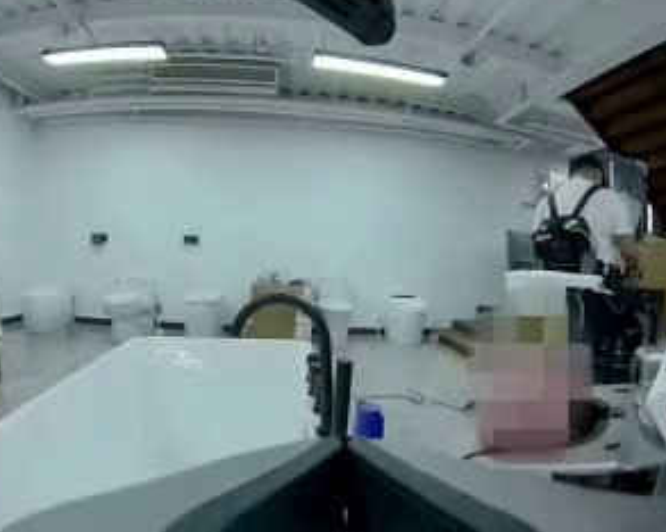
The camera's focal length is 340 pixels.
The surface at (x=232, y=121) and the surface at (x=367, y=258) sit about 2.2 m from each other.
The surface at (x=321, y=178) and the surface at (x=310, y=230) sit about 0.6 m from each other.
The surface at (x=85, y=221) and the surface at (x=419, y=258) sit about 3.9 m from each other.
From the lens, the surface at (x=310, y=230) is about 3.8 m away.
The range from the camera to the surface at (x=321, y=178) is 3.8 m.
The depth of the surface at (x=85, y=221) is 3.4 m.
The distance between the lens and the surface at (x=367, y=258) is 3.9 m.
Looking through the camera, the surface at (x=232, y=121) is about 3.6 m away.
